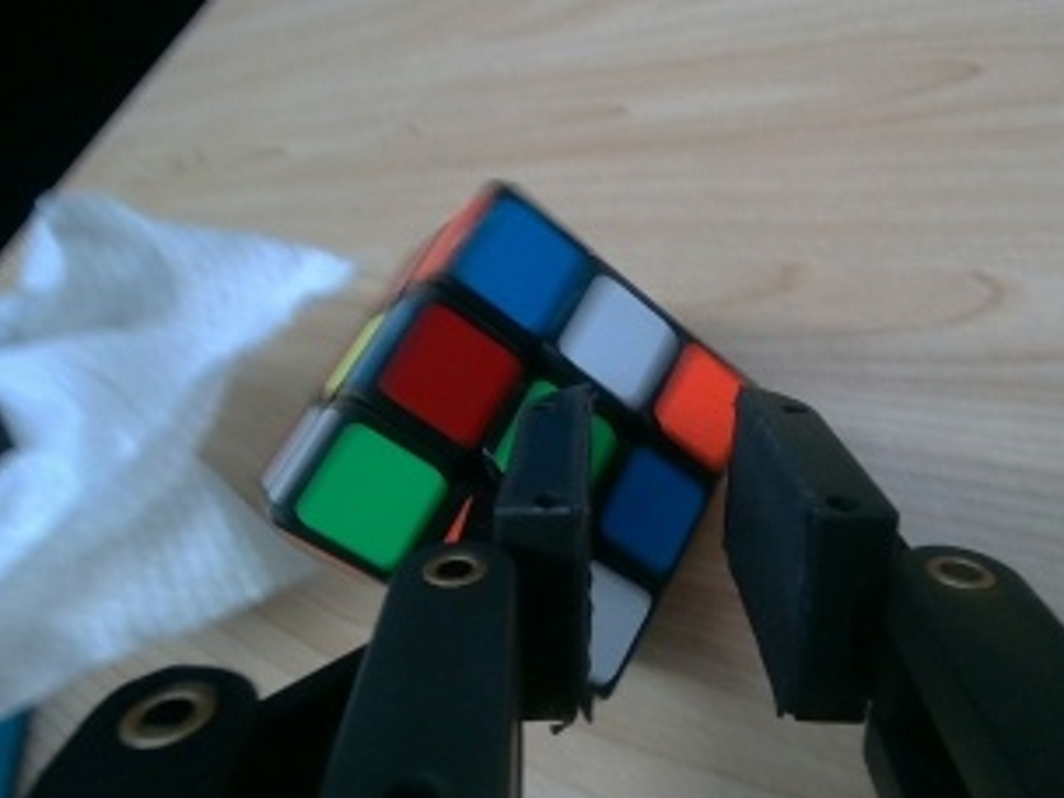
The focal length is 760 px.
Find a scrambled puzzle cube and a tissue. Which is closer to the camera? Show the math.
Scrambled puzzle cube: at (512, 320), depth ≈ 10.8 cm
Tissue: at (22, 575), depth ≈ 13.0 cm
Compare the depths: 10.8 < 13.0
Closer: scrambled puzzle cube
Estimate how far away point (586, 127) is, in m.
0.236
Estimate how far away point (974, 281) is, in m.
0.149
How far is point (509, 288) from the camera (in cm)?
10.7
